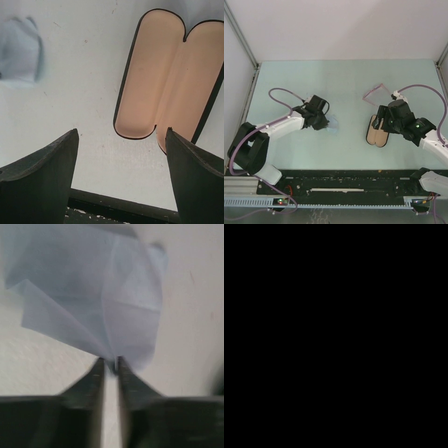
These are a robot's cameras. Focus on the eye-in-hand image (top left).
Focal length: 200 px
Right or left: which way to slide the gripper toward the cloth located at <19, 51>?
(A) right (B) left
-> (B)
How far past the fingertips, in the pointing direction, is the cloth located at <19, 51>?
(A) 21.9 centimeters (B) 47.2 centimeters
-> (A)
